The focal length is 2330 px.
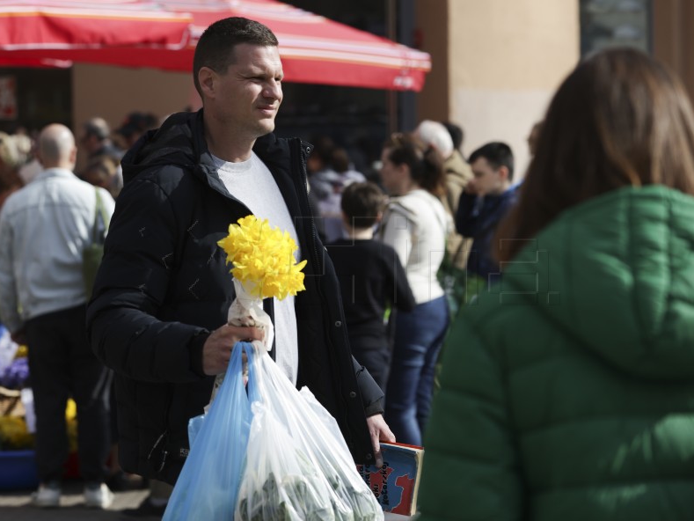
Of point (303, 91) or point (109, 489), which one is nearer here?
point (109, 489)

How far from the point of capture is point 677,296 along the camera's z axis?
3.56 meters

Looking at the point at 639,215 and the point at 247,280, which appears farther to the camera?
the point at 247,280

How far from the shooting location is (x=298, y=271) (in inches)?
237

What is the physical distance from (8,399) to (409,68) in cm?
404

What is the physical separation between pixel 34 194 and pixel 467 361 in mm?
9953

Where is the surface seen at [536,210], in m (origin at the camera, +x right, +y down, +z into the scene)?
(0.32, -0.08, 3.94)

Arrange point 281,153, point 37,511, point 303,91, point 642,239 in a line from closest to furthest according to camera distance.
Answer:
1. point 642,239
2. point 281,153
3. point 37,511
4. point 303,91

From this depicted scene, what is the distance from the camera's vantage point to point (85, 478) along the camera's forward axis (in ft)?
44.6

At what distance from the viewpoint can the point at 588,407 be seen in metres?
3.69

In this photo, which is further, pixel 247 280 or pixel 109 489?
pixel 109 489

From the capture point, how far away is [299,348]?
681cm

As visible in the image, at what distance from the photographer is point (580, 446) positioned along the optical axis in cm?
368

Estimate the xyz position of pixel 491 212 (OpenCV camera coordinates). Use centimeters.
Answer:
(89, -30, 1443)

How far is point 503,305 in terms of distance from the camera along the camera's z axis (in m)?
3.79

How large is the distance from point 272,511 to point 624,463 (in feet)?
6.78

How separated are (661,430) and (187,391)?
278cm

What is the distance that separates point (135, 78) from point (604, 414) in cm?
2374

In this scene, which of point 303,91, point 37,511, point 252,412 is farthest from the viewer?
point 303,91

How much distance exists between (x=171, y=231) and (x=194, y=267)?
0.12m

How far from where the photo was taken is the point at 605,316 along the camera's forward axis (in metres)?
3.56

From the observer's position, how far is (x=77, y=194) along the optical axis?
1345 cm

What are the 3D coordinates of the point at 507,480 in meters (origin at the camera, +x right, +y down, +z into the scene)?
(0.26, 0.35, 3.71)
